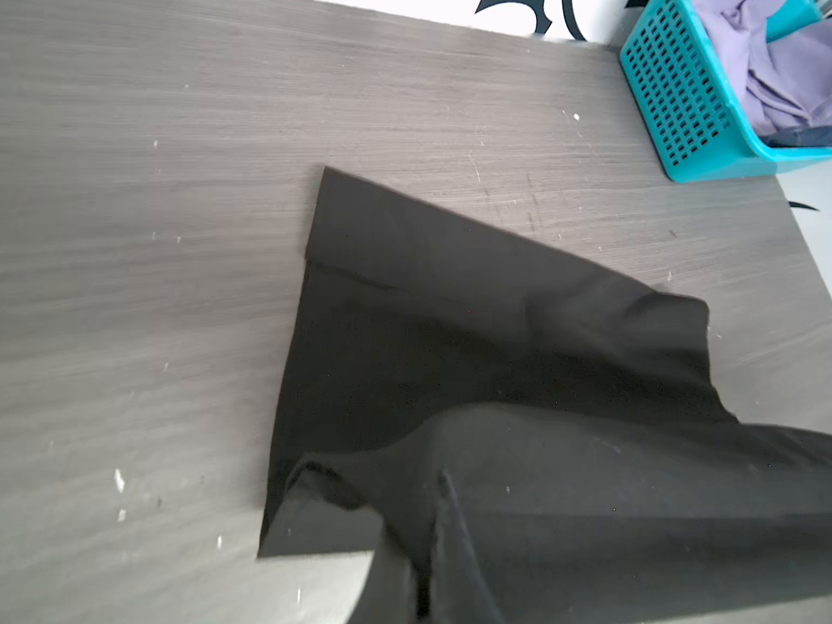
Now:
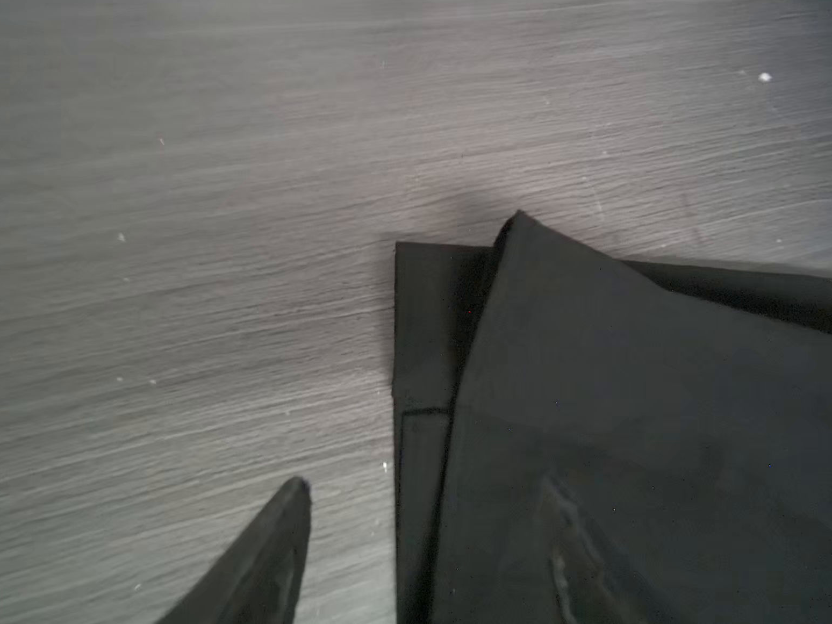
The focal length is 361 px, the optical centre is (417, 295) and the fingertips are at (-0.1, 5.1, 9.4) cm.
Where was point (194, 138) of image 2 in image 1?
[210, 88]
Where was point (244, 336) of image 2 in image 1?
[244, 218]
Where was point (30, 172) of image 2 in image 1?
[85, 90]
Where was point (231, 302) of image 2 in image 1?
[236, 195]
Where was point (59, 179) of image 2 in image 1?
[108, 98]
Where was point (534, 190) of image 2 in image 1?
[438, 157]
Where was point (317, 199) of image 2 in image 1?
[297, 140]
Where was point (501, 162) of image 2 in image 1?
[418, 137]
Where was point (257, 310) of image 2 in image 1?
[254, 202]
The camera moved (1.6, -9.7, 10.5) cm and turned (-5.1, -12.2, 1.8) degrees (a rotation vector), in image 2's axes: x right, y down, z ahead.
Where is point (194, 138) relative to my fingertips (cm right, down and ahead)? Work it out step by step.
In image 1: (210, 88)
Lens distortion: small
Without the rotation = (210, 88) rotated by (5.1, 12.2, -1.8) degrees = (288, 71)
Disparity in x = 288 - 194 = 94 px
Pixels from centre = 288 - 417 = -129 px
Depth = (focal length * move right - pixels from centre * move ahead) / disparity = (361 * 1.6 - (-129) * 10.5) / 94 = (577.6 - (-1354.5)) / 94 = 1932.1 / 94 = 20.6 cm
Right of the camera ~ -12.8 cm
Down from the camera ~ -8.3 cm
From the fingertips = (right, down, depth) - fingertips = (-12.8, -8.3, 20.6) - (-0.1, 5.1, 9.4) = (-12.7, -13.4, 11.2) cm
Between the fingers? no
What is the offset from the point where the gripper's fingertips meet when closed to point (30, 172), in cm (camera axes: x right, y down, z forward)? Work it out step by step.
In image 1: (85, 90)
Lens distortion: small
Without the rotation = (85, 90) rotated by (5.1, 12.2, -1.8) degrees = (188, 90)
Disparity in x = 188 - 30 = 158 px
Pixels from centre = 188 - 417 = -229 px
Depth = (focal length * move right - pixels from centre * move ahead) / disparity = (361 * 1.6 - (-229) * 10.5) / 158 = (577.6 - (-2404.5)) / 158 = 2982.1 / 158 = 18.9 cm
Right of the camera ~ -20.4 cm
Down from the camera ~ -6.0 cm
From the fingertips = (right, down, depth) - fingertips = (-20.4, -6.0, 18.9) - (-0.1, 5.1, 9.4) = (-20.3, -11.1, 9.5) cm
Between the fingers? no
